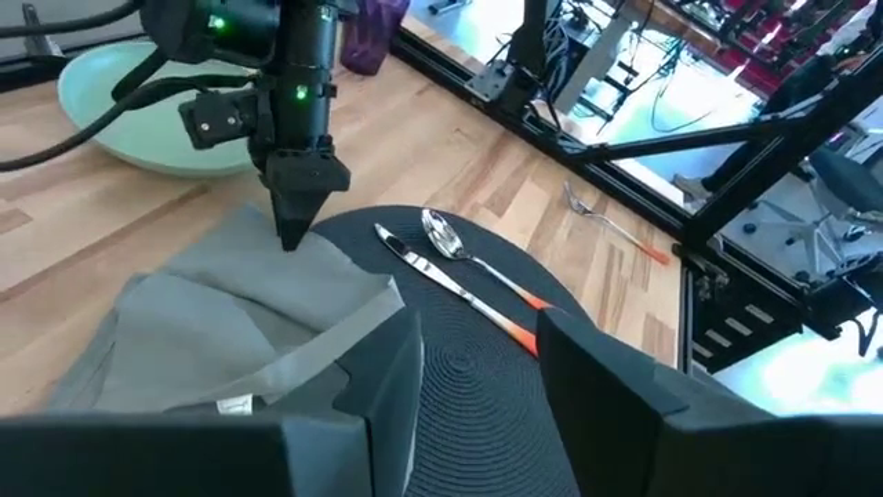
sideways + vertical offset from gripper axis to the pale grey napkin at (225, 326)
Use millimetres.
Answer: Move 186 mm left and 121 mm down.
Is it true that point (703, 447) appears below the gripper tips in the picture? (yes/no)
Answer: Yes.
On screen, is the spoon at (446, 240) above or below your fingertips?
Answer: In the camera image, the spoon at (446, 240) is above the fingertips.
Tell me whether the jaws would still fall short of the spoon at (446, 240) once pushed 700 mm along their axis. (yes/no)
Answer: No.
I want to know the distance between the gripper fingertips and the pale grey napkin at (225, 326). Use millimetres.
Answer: I'd put it at 308 mm.
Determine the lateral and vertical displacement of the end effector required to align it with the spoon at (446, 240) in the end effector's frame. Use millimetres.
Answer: Move 11 mm left and 107 mm down.
